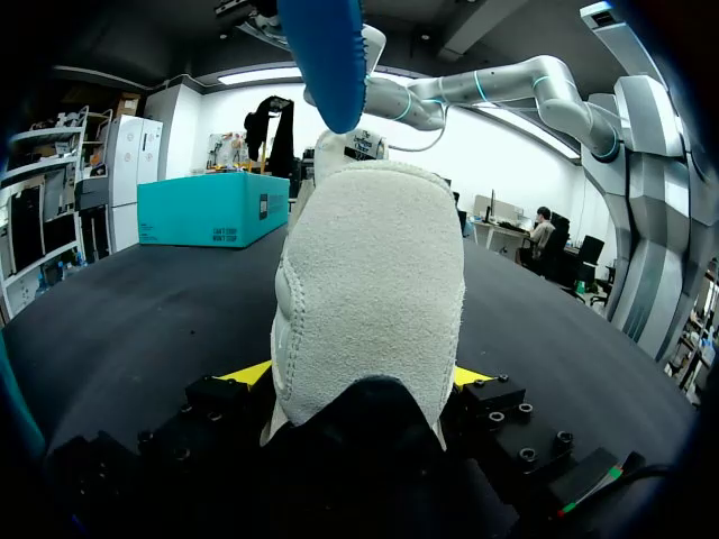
**Need to know the nearer one: the surface at (526,350) or the surface at (548,250).**
The surface at (526,350)

**From this vantage point, how far off is the surface at (351,193)? Round it.**
About 0.08 m

**Guess how far the surface at (528,356) is from the lens. Round it.**
About 0.17 m

**If I'm looking through this camera, how far away is the surface at (494,241)? Round it.**
About 2.95 m

**Which one is deeper in the image, the surface at (542,262) or the surface at (242,233)?**
The surface at (542,262)

**What is the true 3D distance from the surface at (526,350) to the surface at (542,262)? Round it.**
About 3.23 m

**What's the as-the-crow-flies distance from the surface at (548,250) to the surface at (242,233)? Round it.**
About 3.38 m

